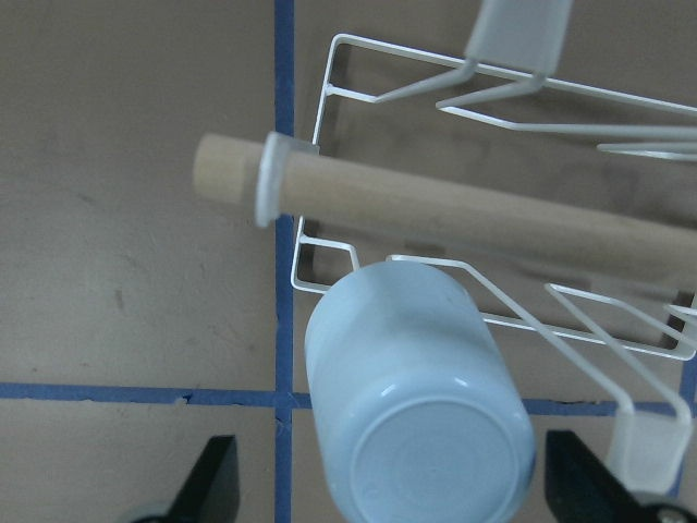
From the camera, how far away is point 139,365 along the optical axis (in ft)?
0.971

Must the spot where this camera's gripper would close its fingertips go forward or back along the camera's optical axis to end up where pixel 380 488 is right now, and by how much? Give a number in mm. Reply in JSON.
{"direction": "back", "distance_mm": 27}

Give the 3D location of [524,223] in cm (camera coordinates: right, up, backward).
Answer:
(3.6, 0.8, -10.5)

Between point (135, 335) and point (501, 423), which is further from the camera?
point (135, 335)

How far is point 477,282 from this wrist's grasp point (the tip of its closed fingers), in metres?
0.147

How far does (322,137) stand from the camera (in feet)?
0.890

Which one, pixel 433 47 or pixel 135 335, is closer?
pixel 433 47

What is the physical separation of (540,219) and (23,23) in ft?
0.940

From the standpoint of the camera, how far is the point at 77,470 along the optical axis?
30.8 centimetres

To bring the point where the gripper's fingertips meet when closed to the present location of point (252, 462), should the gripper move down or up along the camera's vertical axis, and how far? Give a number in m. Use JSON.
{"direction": "down", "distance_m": 0.064}

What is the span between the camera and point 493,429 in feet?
0.433

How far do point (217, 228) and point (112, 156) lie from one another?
68 millimetres

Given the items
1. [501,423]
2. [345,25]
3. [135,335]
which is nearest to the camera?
[501,423]

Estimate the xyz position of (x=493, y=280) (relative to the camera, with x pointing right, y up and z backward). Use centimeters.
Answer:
(8.1, -1.1, -28.7)

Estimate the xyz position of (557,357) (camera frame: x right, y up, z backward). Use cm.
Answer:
(12.0, -5.6, -29.5)

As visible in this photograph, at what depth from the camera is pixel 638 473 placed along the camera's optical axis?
13.6 centimetres

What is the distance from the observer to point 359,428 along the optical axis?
0.131 m

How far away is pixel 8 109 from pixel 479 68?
0.252m

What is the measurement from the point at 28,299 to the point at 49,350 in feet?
0.105

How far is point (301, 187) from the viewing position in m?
0.102

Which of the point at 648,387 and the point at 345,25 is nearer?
the point at 345,25

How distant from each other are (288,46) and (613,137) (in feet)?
0.592

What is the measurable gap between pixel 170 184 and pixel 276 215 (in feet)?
0.635

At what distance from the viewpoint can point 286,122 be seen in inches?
10.68

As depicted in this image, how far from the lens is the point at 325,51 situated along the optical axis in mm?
265

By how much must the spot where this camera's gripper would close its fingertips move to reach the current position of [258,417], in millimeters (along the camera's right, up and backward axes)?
(-67, -36, -142)

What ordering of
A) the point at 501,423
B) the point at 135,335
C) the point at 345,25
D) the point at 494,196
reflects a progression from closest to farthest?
the point at 494,196 < the point at 501,423 < the point at 345,25 < the point at 135,335
